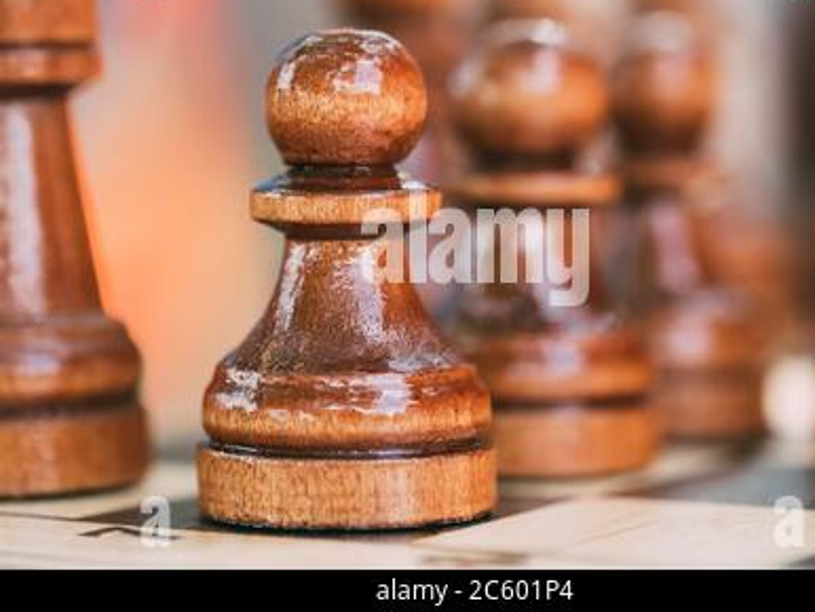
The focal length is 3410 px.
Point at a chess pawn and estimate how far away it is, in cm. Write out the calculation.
Location: (343, 323)
Edge pixels: (343, 32), (347, 526)
Span in pixels = √((347 - 343)² + (526 - 32)²) = 494 px
Physical span ≈ 4.5 cm
Distance = focal length · physical span / span in pixels = 3410 · 4.5 / 494 = 31.1 cm
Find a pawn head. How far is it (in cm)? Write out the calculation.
Location: (345, 100)
Edge pixels: (267, 104), (425, 96)
Span in pixels = √((425 - 267)² + (104 - 96)²) = 158 px
Physical span ≈ 1.4 cm
Distance = focal length · physical span / span in pixels = 3410 · 1.4 / 158 = 30.2 cm
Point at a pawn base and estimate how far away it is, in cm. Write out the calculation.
Location: (345, 490)
Edge pixels: (199, 488), (495, 490)
Span in pixels = √((495 - 199)² + (490 - 488)²) = 296 px
Physical span ≈ 2.7 cm
Distance = focal length · physical span / span in pixels = 3410 · 2.7 / 296 = 31.1 cm
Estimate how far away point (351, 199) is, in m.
0.311
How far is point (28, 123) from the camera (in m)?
0.347
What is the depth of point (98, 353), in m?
0.343
